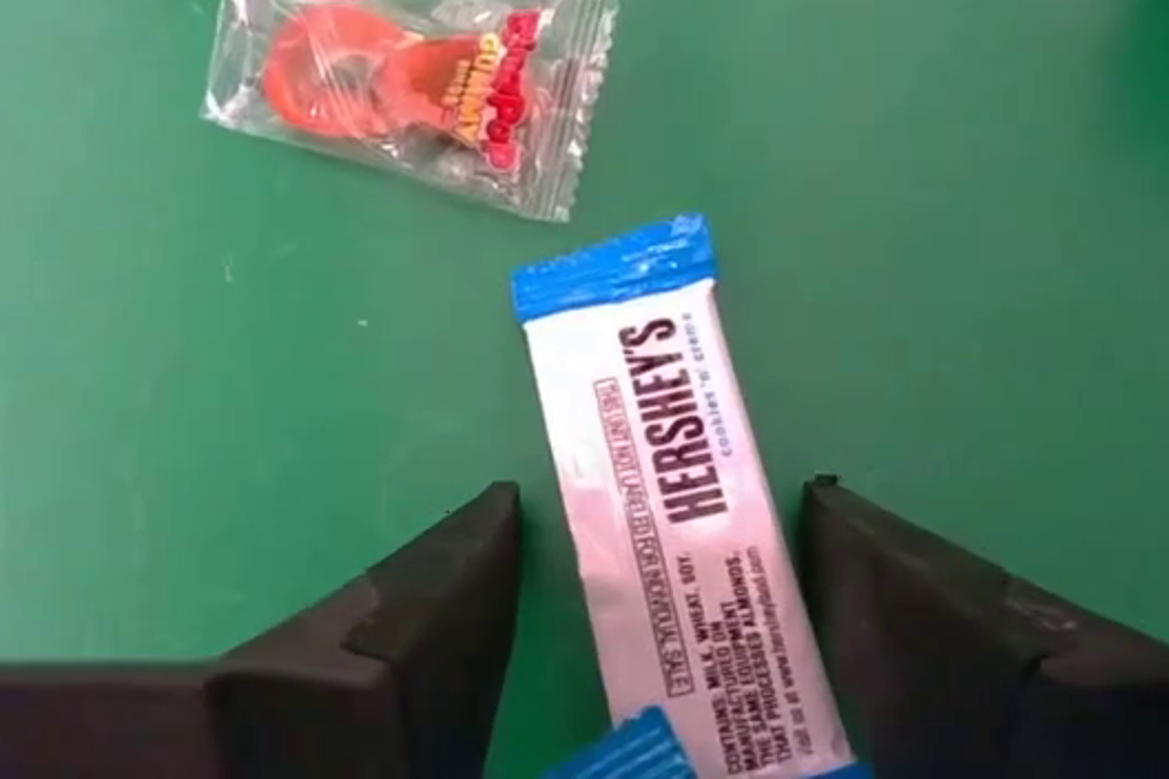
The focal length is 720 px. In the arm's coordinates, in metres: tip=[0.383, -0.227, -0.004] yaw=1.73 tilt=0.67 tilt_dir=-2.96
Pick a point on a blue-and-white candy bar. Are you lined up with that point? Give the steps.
Blue-and-white candy bar: pixel (680, 503)
Where the gripper would land if it went straight down: (663, 512)
Offset right in the picture ≈ 0.002 m
Offset up in the picture ≈ 0.000 m
Picture right, in the arm's axes = (cos(yaw), sin(yaw)) = (cos(1.73), sin(1.73)) = (-0.159, 0.987)
Picture up, in the arm's axes = (-sin(yaw), cos(yaw)) = (-0.987, -0.159)
Move = offset right · picture right + offset up · picture up = 0.002 · (-0.159, 0.987) + 0.000 · (-0.987, -0.159) = (0.000, 0.002) m
Goal = tip + move = (0.383, -0.227) + (0.000, 0.002) = (0.383, -0.225) m
Distance to move = √(0.000² + 0.002²) = 0.002 m
Lined up (within 0.02 m)? 0.002 < 0.02, so yes
